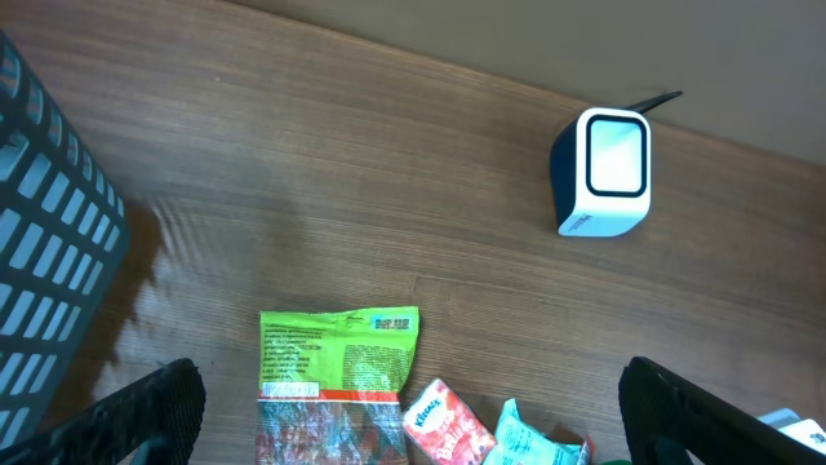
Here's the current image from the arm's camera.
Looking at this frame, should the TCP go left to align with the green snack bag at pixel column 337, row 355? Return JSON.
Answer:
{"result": true}
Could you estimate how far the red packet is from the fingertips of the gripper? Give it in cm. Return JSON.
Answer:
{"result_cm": 29.3}
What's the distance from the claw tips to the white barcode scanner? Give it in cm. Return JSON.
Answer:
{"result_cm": 40.3}
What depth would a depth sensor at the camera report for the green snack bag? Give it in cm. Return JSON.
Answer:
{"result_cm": 36.4}
